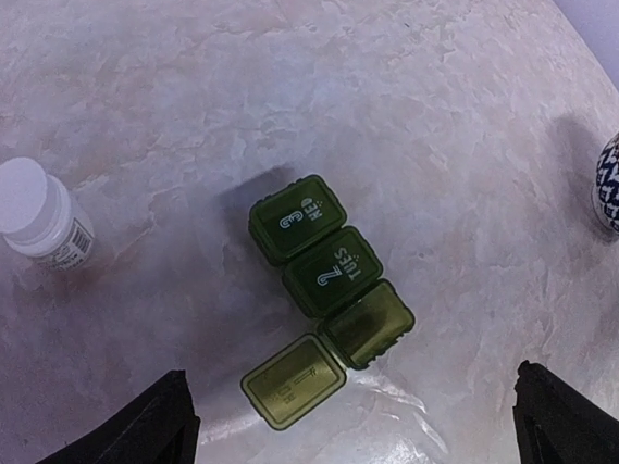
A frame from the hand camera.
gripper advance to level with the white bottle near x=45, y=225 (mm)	30
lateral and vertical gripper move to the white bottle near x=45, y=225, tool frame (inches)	left 4.3, up 1.3
